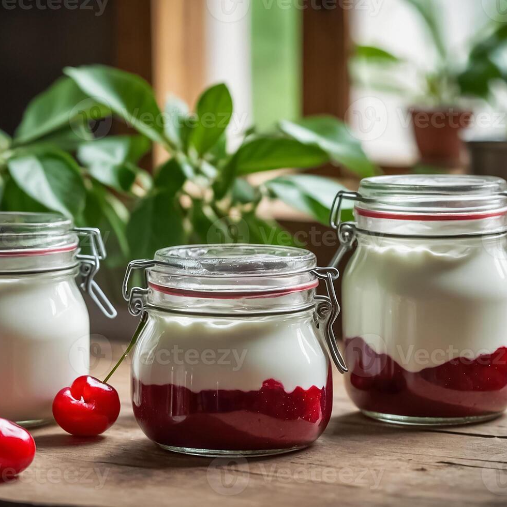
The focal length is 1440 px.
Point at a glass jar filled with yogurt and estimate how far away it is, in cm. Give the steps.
Pixel: (434, 297)
Opposite edges: (430, 422), (435, 175)
Apparent size = sqrt((435 - 430)**2 + (422 - 175)**2) = 247 px
True size ~ 10.4 cm
Depth = focal length * true size / apparent size = 1440 * 10.4 / 247 = 60.6 cm
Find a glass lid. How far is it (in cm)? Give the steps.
Pixel: (232, 271)
Opposite edges: (148, 271), (314, 267)
Apparent size = sqrt((314 - 148)**2 + (271 - 267)**2) = 166 px
True size ~ 6.6 cm
Depth = focal length * true size / apparent size = 1440 * 6.6 / 166 = 57.3 cm
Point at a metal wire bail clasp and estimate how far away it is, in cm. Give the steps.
Pixel: (329, 314)
Opposite edges: (323, 267), (338, 371)
Apparent size = sqrt((338 - 323)**2 + (371 - 267)**2) = 105 px
True size ~ 4.3 cm
Depth = focal length * true size / apparent size = 1440 * 4.3 / 105 = 59.0 cm
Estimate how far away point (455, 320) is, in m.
0.598
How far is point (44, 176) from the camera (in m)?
0.693
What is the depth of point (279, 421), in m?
0.562
